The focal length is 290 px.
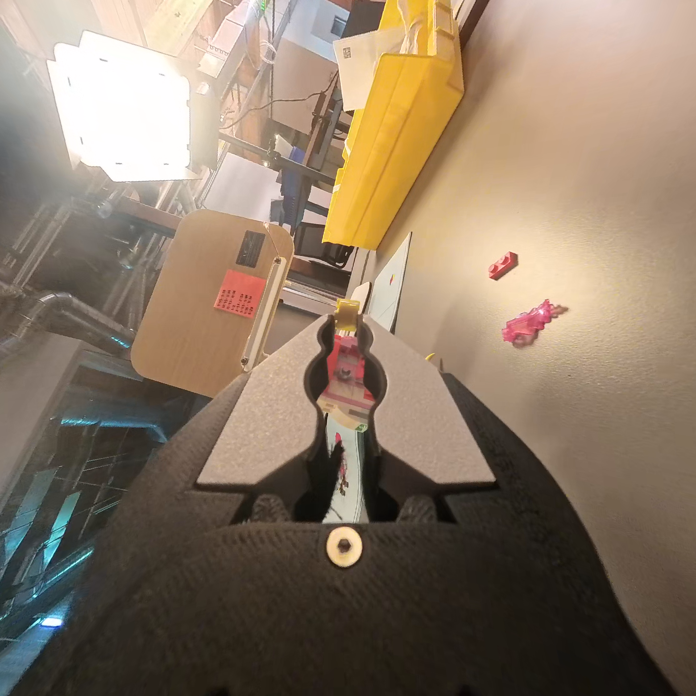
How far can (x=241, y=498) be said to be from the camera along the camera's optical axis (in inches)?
2.41

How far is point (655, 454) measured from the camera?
80 millimetres

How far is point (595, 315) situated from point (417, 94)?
348 millimetres

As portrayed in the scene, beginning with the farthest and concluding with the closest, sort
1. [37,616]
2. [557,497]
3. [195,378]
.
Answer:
[37,616] → [195,378] → [557,497]

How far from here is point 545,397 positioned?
4.65 inches

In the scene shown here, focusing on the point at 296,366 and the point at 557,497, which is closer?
the point at 557,497

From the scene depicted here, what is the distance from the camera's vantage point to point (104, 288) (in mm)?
3182

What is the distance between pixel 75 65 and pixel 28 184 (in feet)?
9.08

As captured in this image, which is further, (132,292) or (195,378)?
(132,292)

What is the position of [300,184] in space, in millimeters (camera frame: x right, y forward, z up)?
(-370, 2266, 1270)

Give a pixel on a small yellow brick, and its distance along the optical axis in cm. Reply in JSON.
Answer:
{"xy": [347, 314], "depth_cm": 14.2}

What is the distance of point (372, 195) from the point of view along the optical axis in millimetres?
445

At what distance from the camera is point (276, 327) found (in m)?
4.32

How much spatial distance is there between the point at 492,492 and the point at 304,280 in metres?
3.27

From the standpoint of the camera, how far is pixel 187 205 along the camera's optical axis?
3.61 metres

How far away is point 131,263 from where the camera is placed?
2.95 m

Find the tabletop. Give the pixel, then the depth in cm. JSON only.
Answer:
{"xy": [564, 188], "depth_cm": 14.2}

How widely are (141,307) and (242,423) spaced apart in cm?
414.4

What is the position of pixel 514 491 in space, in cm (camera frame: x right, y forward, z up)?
(3.6, 6.3, -3.1)
